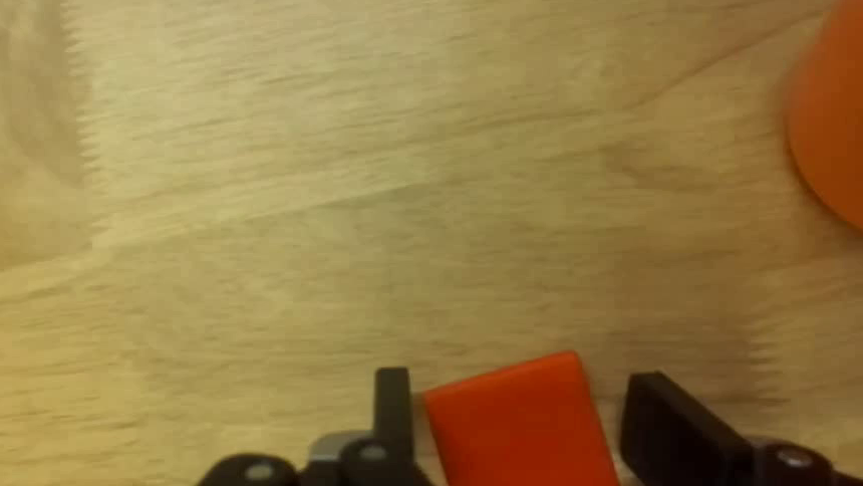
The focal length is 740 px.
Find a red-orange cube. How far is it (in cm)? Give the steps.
Location: (527, 450)
Edge pixels: (444, 475), (601, 428)
Size in pixels = sqrt((601 - 444)**2 + (475 - 428)**2) = 164 px
Actual size ~ 3.2 cm
Depth = focal length * actual size / size in pixels = 740 * 3.2 / 164 = 14.4 cm
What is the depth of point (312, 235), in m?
0.18
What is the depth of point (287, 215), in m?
0.18
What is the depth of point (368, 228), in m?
0.18
